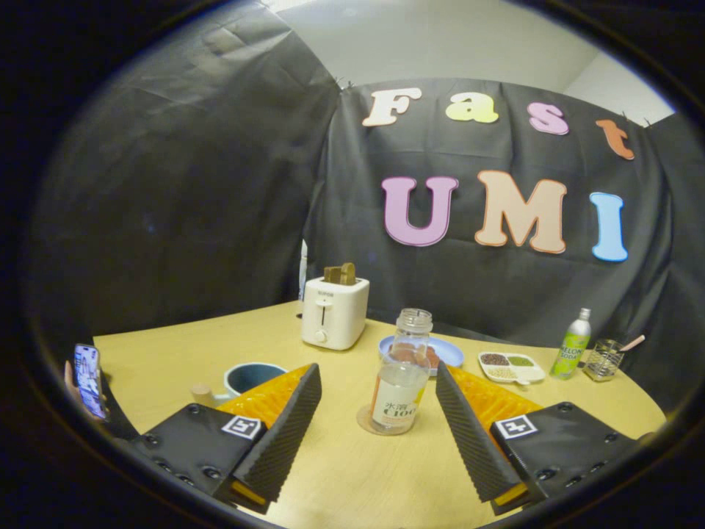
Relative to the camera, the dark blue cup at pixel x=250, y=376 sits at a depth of 0.26 m.
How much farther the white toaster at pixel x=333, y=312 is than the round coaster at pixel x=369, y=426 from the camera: 0.27 m.
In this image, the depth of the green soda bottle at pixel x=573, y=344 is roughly 0.32 m.
